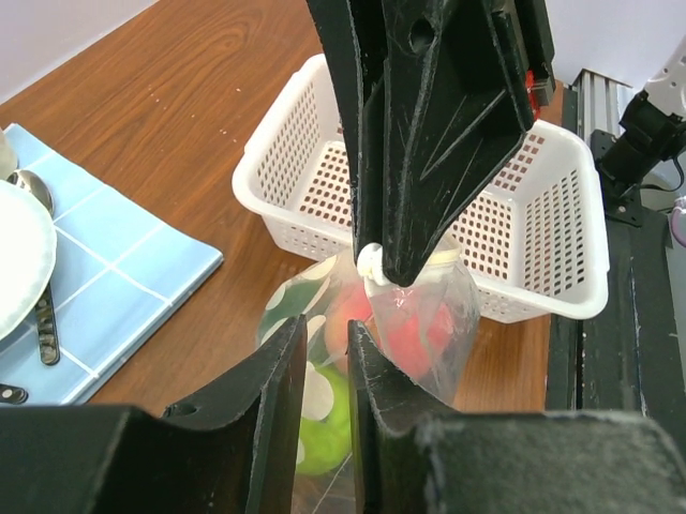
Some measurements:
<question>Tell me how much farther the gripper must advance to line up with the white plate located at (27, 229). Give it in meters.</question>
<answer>Roughly 0.191 m ahead of the tips.</answer>
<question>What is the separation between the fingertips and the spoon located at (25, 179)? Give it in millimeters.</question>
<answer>About 425 mm.</answer>
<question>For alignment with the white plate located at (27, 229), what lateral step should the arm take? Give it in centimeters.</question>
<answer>Approximately 28.2 cm left.</answer>
